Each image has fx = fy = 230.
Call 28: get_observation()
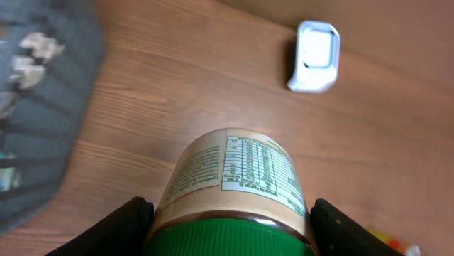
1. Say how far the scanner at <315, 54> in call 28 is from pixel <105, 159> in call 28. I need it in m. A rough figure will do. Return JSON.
{"value_m": 0.47}
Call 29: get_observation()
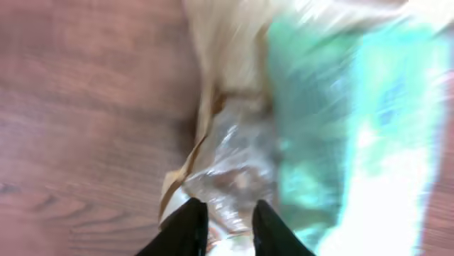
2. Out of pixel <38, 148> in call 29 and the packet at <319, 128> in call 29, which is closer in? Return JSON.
{"value": "packet at <319, 128> in call 29"}
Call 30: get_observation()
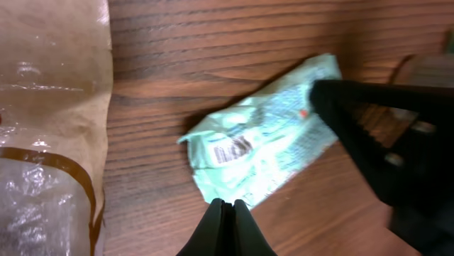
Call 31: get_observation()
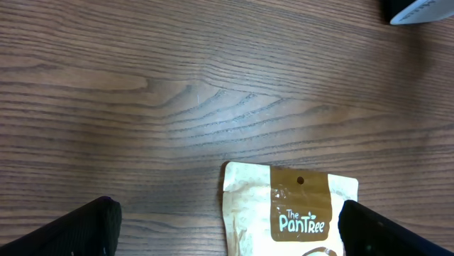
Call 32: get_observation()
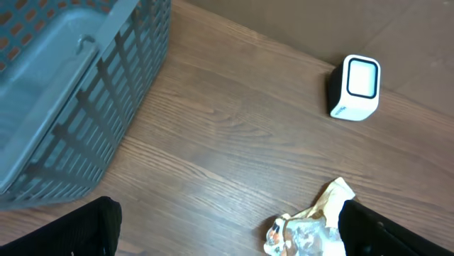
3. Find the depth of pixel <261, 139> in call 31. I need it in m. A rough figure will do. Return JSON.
{"value_m": 0.23}
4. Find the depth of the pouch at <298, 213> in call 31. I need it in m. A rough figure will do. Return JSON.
{"value_m": 0.21}
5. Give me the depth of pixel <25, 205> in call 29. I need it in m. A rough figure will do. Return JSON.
{"value_m": 0.19}
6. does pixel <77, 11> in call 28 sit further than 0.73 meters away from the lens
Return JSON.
{"value": false}
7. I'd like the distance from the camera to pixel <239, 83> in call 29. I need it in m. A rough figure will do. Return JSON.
{"value_m": 0.14}
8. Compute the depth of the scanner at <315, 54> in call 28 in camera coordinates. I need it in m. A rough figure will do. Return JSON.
{"value_m": 0.47}
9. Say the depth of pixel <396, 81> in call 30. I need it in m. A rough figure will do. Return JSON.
{"value_m": 0.22}
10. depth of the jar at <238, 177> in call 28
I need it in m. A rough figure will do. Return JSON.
{"value_m": 0.08}
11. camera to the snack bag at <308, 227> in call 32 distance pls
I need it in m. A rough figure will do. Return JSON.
{"value_m": 0.40}
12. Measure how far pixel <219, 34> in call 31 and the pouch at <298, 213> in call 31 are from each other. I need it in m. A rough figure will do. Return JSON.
{"value_m": 0.18}
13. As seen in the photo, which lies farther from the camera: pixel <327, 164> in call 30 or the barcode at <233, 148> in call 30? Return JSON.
{"value": "pixel <327, 164> in call 30"}
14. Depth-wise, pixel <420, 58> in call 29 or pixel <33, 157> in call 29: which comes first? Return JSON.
{"value": "pixel <420, 58> in call 29"}
